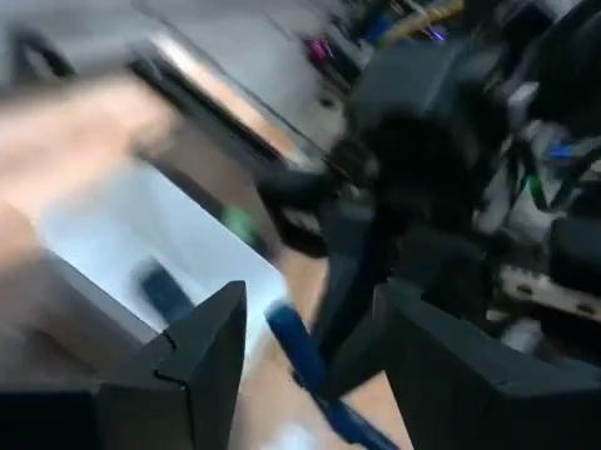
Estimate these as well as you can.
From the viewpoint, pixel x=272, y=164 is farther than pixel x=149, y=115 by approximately 116 mm.
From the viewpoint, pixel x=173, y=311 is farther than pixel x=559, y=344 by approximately 206 mm.
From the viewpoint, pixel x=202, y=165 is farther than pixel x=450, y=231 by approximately 390 mm.
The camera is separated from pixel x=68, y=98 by 491 mm.
